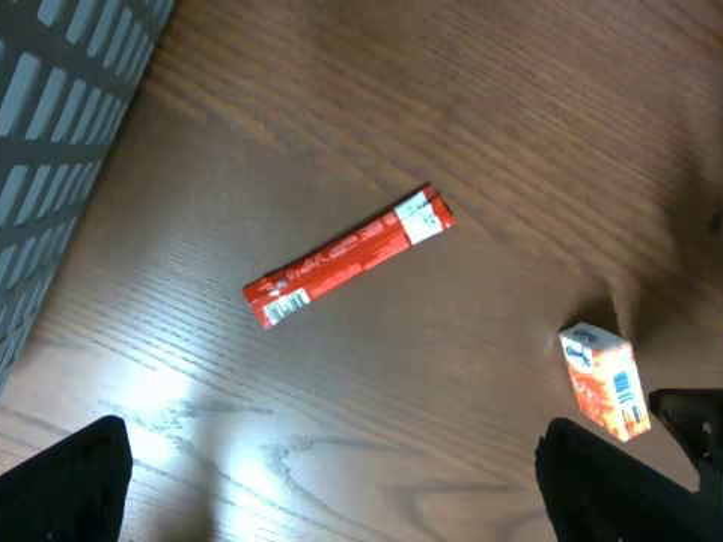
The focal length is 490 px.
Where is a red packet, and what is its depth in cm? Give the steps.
Position in the image: (419, 217)
Edge pixels: (252, 310), (443, 203)
Apparent size = √((443 - 252)² + (310 - 203)²) = 219 px
Physical size ≈ 15.8 cm
Distance from the camera = focal length × physical size / apparent size = 490 × 15.8 / 219 = 35.4 cm
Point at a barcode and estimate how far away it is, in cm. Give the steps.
Position in the image: (277, 309)
Edge pixels: (266, 317), (305, 293)
Apparent size = √((305 - 266)² + (317 - 293)²) = 46 px
Physical size ≈ 3.3 cm
Distance from the camera = focal length × physical size / apparent size = 490 × 3.3 / 46 = 35.2 cm
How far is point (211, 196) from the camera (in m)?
0.343
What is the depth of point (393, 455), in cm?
39.5
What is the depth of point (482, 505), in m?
0.412
